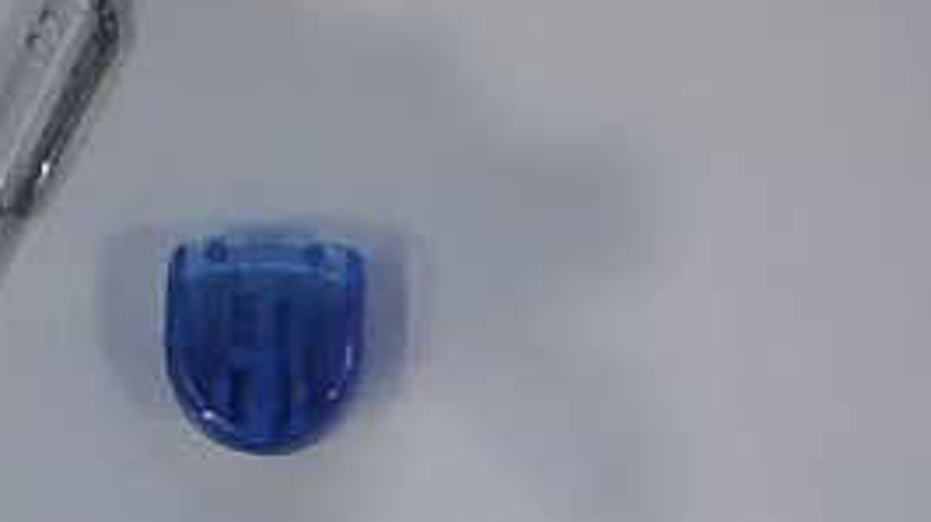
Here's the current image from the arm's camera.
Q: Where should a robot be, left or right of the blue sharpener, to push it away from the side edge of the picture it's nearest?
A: left
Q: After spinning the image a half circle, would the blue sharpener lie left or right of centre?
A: right
